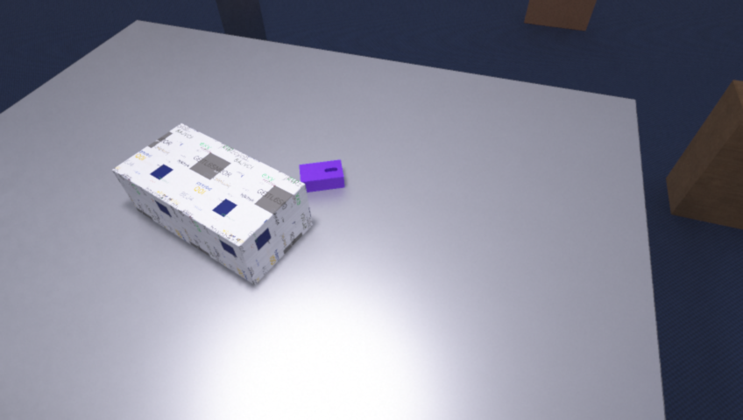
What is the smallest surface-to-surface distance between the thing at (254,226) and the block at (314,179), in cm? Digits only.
4.2
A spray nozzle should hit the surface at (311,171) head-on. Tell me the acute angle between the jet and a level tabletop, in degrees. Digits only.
90
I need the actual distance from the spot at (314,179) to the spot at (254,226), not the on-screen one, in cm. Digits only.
16.1
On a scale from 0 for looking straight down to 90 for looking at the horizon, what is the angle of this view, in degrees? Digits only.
41
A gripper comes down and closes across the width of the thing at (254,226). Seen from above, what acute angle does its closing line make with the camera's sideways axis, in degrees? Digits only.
55
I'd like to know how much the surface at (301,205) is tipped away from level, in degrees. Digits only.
90
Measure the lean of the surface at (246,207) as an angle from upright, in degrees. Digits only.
90
